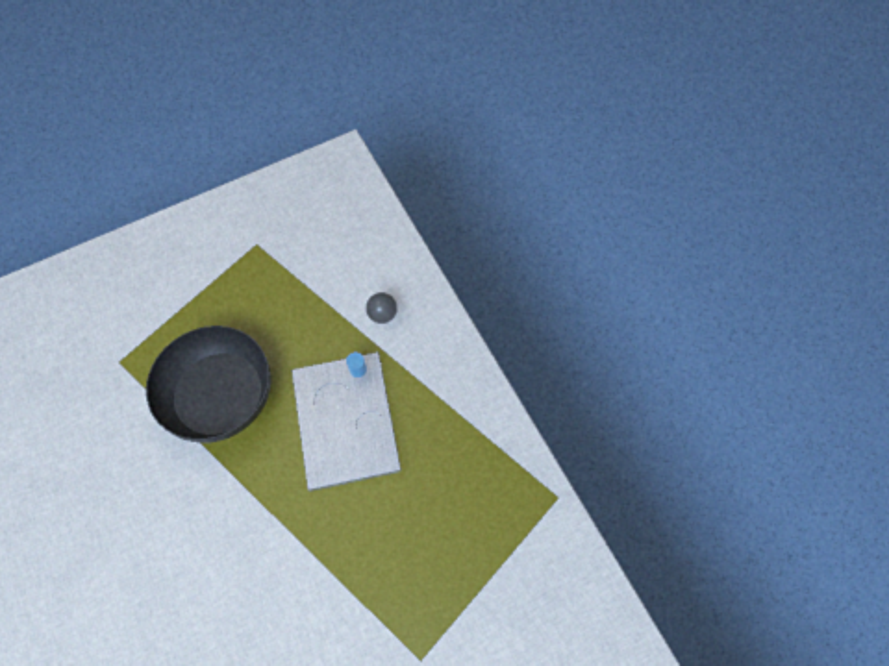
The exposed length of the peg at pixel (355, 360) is 2.8 centimetres.
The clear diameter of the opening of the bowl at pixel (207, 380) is 15.1 centimetres.
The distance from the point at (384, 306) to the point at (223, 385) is 23.4 centimetres.
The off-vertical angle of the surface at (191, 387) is 90 degrees.
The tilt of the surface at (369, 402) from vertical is 89 degrees.
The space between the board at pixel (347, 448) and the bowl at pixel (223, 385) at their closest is 3.1 centimetres.
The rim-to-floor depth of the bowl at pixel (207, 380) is 4.2 centimetres.
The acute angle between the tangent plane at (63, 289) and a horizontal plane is 0 degrees.
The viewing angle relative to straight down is 26 degrees.
